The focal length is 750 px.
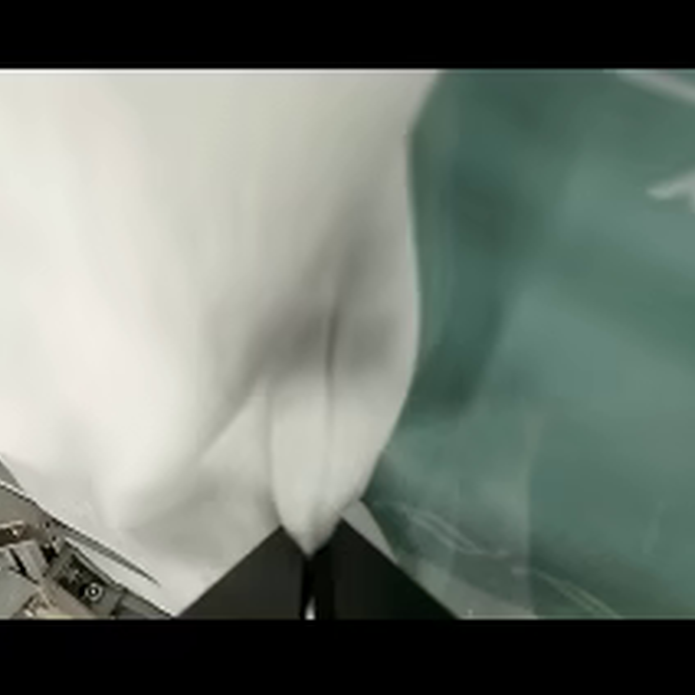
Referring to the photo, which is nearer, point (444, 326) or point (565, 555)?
point (444, 326)

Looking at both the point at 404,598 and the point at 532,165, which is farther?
the point at 404,598

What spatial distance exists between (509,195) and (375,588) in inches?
3.03

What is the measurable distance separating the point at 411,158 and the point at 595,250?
1.17 inches

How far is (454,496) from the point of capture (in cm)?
18.1

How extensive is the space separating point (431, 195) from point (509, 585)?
12.6cm

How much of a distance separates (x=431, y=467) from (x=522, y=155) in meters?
0.088

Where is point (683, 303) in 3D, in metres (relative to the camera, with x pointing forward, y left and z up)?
(0.112, -0.048, 0.006)

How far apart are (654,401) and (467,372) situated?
33mm

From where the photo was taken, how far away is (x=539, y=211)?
0.111m

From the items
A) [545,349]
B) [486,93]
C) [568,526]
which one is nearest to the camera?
[486,93]

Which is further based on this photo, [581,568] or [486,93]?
[581,568]

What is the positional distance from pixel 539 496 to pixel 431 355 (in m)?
0.045

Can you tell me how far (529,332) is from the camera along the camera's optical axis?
0.130m

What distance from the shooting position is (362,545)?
6.51 inches

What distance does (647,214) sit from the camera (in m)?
0.104

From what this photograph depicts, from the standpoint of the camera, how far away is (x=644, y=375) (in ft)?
0.413

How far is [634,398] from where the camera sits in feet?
0.430

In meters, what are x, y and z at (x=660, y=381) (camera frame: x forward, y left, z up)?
(0.125, -0.051, -0.006)

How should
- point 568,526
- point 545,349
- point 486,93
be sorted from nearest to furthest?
point 486,93 → point 545,349 → point 568,526

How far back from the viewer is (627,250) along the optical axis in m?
0.109

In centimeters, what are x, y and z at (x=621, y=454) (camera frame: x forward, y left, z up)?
(14.3, -5.1, -2.0)

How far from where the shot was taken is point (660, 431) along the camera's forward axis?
134 mm
